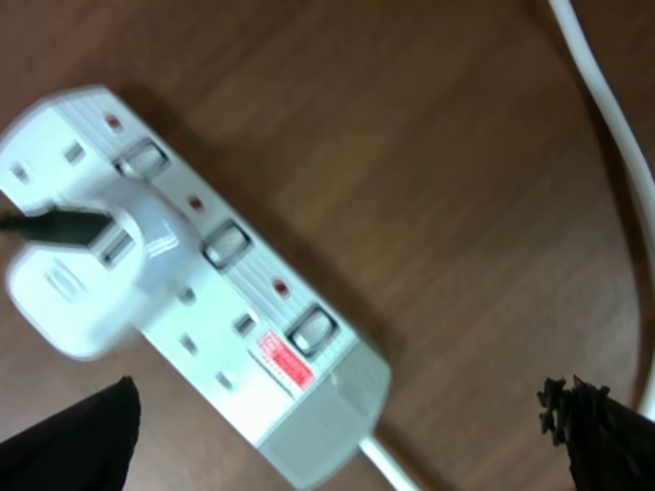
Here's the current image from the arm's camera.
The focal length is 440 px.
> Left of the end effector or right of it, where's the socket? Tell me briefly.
It's left for the socket.
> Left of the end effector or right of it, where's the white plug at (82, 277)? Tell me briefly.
It's left for the white plug.
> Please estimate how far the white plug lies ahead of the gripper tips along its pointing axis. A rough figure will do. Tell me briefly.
About 7 cm along the axis.
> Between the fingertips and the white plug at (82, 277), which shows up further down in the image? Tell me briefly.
In the image, the fingertips appear further down.
